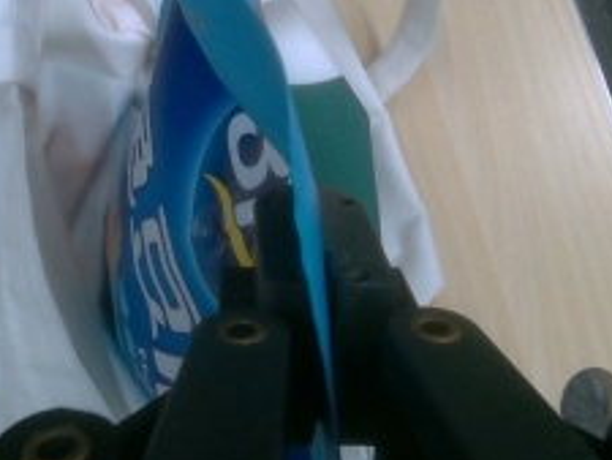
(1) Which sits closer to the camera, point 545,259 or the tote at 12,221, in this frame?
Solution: The tote at 12,221
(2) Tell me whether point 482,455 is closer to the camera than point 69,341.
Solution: Yes
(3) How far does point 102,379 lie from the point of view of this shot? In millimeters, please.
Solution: About 221 mm
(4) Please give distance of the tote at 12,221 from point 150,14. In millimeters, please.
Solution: About 119 mm
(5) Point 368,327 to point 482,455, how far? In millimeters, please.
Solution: About 26 mm
